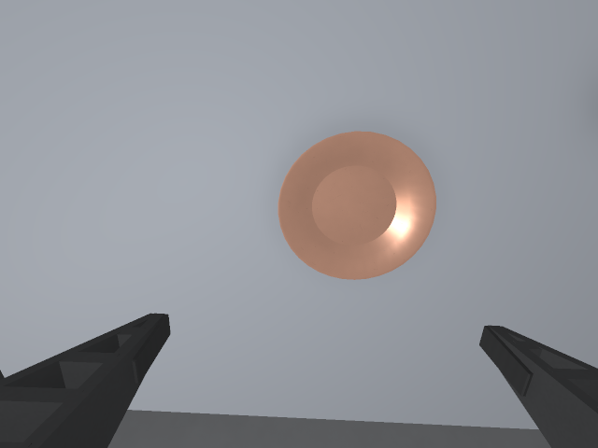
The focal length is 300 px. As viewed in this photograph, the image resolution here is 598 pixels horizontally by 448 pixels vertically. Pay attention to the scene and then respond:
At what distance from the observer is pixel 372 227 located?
0.335m

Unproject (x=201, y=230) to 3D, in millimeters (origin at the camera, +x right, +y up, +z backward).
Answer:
(-117, -7, -359)

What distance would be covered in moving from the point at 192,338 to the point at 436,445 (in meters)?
0.515

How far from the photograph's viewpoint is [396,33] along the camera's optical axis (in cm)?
27.1

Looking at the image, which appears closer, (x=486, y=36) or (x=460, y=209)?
(x=486, y=36)

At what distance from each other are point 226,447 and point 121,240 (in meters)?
0.477

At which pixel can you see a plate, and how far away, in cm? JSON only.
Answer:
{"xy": [357, 205], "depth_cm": 32.8}

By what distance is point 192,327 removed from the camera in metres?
0.414

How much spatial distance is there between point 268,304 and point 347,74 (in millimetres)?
282

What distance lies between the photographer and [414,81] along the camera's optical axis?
0.284m

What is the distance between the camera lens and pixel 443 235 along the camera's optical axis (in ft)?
1.103

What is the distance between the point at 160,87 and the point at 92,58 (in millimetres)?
72

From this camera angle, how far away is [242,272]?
0.375 metres

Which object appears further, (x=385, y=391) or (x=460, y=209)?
(x=385, y=391)

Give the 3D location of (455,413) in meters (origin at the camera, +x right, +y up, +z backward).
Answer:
(0.225, -0.273, -0.431)

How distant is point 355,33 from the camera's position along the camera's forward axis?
0.898ft

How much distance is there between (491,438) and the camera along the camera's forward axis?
0.582 m

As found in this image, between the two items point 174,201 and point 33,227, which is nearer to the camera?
point 174,201
